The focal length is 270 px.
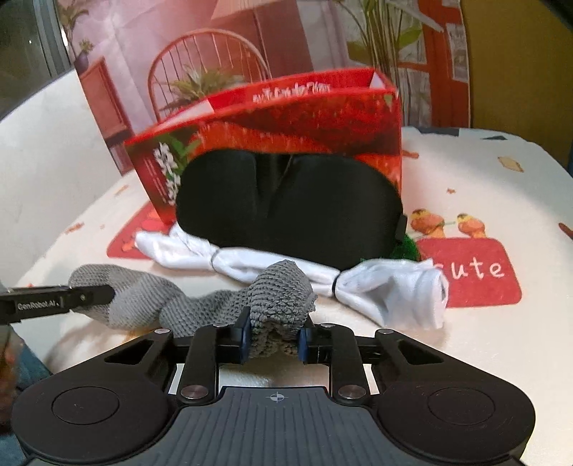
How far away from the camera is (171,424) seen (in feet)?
0.15

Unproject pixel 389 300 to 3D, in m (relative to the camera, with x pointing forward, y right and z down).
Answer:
(0.160, 0.073, 0.032)

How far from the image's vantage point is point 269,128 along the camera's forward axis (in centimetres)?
22.5

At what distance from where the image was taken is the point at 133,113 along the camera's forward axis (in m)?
0.76

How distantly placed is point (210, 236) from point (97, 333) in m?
0.16

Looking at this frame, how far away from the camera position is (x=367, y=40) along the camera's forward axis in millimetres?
456

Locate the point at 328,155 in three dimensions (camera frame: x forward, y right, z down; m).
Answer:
(0.203, 0.043, -0.077)

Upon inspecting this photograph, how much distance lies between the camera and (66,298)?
0.570 ft

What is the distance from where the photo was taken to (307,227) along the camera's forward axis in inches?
8.32

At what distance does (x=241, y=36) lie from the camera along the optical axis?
1.716ft

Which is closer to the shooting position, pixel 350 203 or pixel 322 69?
pixel 350 203

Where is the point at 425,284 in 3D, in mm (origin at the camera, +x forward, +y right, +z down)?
(139, 88, 20)

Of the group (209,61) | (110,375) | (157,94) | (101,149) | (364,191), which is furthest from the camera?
(101,149)

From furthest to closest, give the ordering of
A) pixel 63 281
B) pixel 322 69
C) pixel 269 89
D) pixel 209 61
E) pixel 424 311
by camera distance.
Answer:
pixel 209 61
pixel 322 69
pixel 269 89
pixel 63 281
pixel 424 311

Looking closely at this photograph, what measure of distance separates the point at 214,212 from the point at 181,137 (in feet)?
0.30

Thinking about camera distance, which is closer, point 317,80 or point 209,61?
point 317,80

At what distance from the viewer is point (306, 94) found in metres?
0.20

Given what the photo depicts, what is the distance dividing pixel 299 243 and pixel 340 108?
0.388 feet

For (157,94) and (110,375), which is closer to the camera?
(110,375)

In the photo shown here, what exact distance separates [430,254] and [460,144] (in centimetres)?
30.1

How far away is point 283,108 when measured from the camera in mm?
208

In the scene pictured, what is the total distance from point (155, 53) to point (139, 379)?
89.2 cm

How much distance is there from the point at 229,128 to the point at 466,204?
267mm
